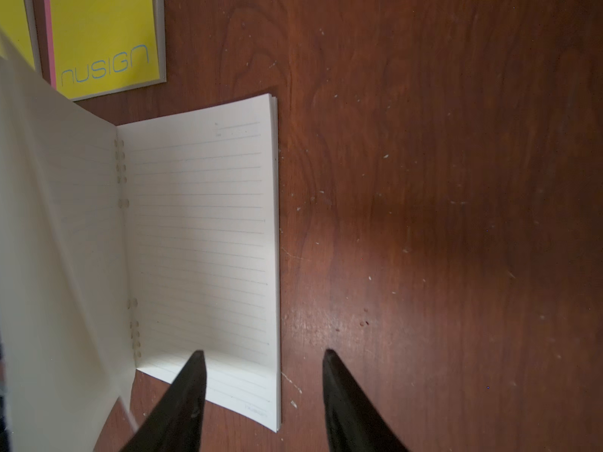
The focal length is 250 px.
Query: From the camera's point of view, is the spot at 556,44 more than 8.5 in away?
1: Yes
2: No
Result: 2
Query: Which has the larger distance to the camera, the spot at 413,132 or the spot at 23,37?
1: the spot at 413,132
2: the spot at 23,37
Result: 2
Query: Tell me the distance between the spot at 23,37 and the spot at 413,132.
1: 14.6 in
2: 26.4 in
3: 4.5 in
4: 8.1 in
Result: 1
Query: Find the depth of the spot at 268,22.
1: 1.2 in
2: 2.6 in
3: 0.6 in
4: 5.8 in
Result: 4
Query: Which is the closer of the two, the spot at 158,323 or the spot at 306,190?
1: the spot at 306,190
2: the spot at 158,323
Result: 1
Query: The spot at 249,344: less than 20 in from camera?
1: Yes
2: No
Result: 1
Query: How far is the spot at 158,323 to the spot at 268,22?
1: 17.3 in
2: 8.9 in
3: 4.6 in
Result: 2
